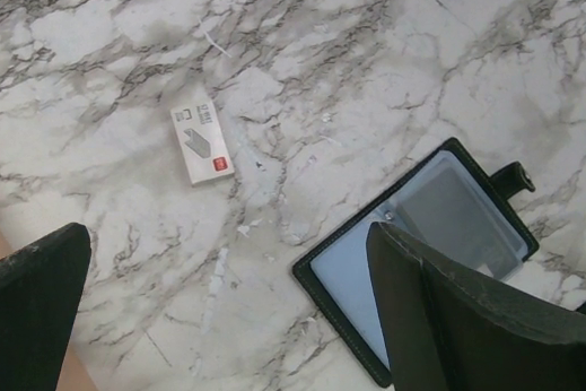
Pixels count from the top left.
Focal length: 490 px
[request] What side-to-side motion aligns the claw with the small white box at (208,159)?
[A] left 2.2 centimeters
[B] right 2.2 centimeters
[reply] [A]
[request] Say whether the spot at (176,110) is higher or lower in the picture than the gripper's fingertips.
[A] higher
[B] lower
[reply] [A]
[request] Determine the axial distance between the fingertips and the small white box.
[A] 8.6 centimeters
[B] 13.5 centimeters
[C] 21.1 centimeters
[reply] [B]
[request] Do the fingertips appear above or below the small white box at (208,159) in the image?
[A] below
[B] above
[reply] [A]
